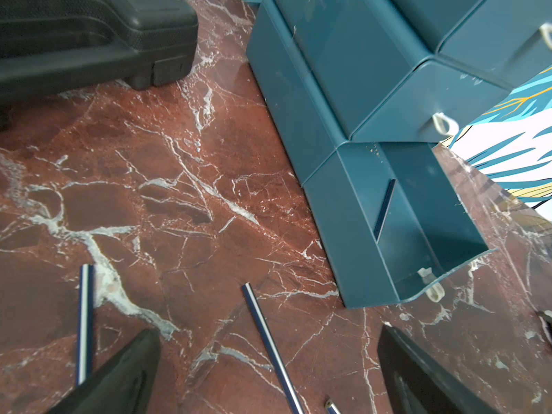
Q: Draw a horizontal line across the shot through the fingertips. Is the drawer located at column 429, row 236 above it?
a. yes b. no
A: a. yes
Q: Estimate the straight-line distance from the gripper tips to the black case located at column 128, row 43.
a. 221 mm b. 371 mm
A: a. 221 mm
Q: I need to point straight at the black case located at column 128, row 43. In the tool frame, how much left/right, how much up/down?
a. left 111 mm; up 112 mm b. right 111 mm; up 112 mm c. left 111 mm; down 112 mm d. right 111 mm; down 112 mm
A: a. left 111 mm; up 112 mm
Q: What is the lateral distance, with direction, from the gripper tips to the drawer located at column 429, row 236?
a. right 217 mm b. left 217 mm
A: a. right 217 mm
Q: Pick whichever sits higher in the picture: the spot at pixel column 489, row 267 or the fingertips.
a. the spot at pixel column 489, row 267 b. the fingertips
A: a. the spot at pixel column 489, row 267
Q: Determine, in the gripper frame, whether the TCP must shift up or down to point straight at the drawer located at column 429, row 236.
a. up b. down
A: b. down
